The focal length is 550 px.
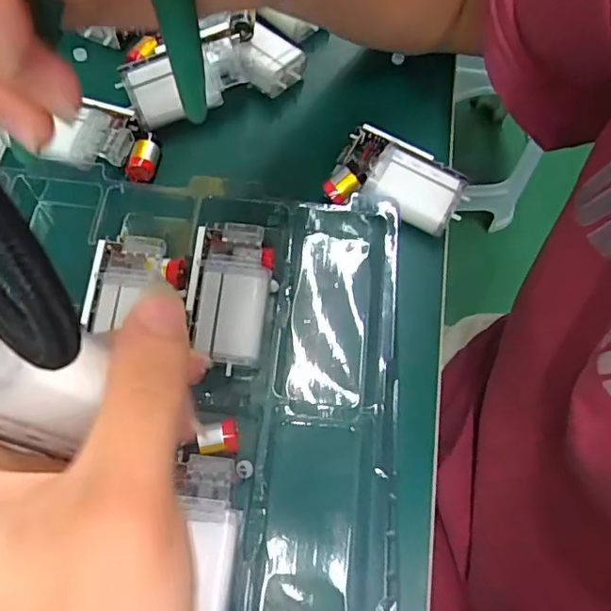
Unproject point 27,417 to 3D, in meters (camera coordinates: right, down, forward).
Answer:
(-0.068, 0.027, 0.132)

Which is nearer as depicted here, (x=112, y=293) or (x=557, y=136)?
(x=112, y=293)

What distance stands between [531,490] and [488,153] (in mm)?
1062

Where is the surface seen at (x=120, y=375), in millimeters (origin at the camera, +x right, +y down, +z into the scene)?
(-45, 17, 133)

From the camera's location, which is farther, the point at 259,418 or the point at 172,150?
the point at 172,150

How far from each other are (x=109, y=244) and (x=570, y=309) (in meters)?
0.28

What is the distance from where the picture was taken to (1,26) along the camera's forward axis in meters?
0.12

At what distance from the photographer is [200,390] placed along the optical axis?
0.961ft

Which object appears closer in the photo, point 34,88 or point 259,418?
point 34,88

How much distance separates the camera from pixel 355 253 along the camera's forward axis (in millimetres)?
337

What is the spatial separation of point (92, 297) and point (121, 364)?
179 mm

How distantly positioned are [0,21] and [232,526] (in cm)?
22.2

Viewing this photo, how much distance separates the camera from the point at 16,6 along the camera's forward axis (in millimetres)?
122

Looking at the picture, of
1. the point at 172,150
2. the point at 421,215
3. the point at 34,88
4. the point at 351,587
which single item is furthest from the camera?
the point at 172,150

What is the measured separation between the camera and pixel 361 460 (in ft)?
1.06

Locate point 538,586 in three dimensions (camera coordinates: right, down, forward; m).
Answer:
(0.137, 0.166, 0.324)

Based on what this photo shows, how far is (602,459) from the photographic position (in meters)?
0.28

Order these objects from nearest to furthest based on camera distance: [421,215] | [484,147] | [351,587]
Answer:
1. [351,587]
2. [421,215]
3. [484,147]

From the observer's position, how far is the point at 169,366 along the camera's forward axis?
0.455ft

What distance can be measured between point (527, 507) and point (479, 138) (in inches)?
41.52

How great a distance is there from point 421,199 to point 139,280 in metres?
0.17

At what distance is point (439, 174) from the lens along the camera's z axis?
0.34m

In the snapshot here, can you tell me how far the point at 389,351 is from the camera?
1.120 feet
